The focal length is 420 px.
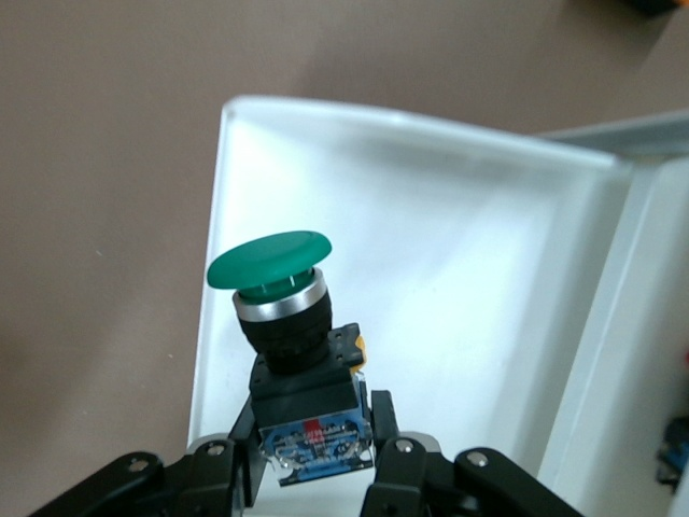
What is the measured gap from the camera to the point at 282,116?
22.3cm

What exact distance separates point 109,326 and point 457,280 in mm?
271

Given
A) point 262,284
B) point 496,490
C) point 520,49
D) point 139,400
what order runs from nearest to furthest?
point 496,490, point 262,284, point 520,49, point 139,400

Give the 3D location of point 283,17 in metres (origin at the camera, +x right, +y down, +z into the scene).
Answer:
(-0.044, -0.170, 0.290)

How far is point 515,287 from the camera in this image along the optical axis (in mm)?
270

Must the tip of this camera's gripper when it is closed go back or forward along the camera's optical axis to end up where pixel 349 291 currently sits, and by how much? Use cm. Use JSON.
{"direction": "forward", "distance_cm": 9.1}

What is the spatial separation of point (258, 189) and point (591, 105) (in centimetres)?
27.7

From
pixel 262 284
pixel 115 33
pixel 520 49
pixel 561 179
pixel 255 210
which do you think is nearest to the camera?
pixel 262 284

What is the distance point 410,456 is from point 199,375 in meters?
0.17

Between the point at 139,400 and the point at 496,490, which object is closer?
the point at 496,490

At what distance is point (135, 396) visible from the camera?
349mm

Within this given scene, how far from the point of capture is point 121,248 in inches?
12.46

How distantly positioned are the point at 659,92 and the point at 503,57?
135mm

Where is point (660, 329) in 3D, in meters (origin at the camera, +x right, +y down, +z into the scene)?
(0.239, 0.052, 0.314)

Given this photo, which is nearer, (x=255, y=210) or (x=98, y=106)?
(x=255, y=210)

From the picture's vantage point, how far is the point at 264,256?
127 mm

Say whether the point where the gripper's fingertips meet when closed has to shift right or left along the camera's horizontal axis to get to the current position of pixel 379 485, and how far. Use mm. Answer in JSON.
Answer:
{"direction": "right", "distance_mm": 18}

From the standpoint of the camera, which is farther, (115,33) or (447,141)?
(115,33)

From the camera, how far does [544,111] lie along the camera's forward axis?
0.33 meters

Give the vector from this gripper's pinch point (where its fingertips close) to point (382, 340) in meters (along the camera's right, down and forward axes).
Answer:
(0.034, -0.008, 0.103)

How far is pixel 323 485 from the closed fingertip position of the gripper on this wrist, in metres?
0.16

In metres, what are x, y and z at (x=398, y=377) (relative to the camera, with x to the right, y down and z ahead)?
(0.034, 0.077, 0.274)

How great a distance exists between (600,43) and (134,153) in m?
0.36

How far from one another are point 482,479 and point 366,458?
4.7 centimetres

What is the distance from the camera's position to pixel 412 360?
0.895 ft

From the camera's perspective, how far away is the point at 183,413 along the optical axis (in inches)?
14.12

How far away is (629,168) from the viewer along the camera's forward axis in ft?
0.84
